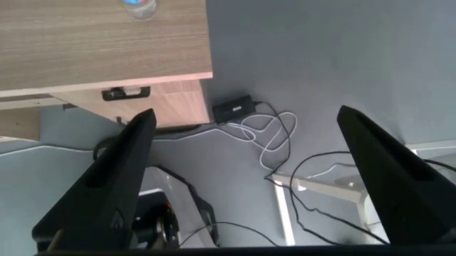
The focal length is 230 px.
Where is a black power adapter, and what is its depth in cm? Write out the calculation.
Pixel: (236, 109)
Endpoints: (213, 116), (254, 103)
Span in pixels = sqrt((254 - 213)^2 + (116 - 103)^2) = 43 px
True span: about 22.2 cm
Depth = focal length * true span / span in pixels = 230 * 22.2 / 43 = 118.7 cm
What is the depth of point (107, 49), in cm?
43.9
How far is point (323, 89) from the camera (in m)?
1.318
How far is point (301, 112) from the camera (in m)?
1.284
